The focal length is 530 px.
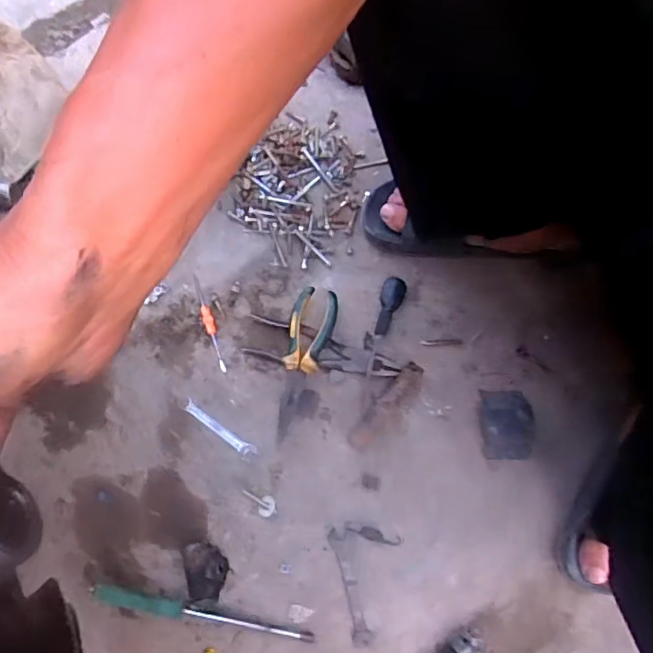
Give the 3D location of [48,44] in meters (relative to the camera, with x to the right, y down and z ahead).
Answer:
(-0.417, -0.423, 0.799)

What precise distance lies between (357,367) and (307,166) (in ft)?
0.925

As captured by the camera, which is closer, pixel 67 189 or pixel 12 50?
pixel 67 189

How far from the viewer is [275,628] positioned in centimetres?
61.1

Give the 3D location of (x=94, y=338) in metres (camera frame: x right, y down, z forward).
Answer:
(-0.089, 0.005, 0.205)

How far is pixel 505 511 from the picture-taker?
0.643 metres

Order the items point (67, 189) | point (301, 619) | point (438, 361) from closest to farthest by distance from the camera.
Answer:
point (67, 189) < point (301, 619) < point (438, 361)

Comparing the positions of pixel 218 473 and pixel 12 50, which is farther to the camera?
pixel 12 50

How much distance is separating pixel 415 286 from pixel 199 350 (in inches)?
11.59

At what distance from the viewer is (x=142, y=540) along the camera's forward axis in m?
0.638

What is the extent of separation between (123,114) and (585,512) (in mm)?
643

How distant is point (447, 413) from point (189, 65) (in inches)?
21.97

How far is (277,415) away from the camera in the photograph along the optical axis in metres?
0.669

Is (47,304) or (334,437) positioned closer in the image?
(47,304)

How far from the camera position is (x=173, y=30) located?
0.183 metres

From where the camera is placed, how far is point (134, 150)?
18.2 centimetres

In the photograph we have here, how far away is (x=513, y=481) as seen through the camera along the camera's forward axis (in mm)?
646

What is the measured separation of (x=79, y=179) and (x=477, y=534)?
1.998ft

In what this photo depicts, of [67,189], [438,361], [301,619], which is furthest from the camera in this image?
[438,361]

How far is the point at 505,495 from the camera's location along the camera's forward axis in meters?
0.646

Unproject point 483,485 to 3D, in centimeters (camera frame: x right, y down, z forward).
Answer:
(19.1, 19.3, 64.7)

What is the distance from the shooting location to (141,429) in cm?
66.1

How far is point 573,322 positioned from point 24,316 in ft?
2.170
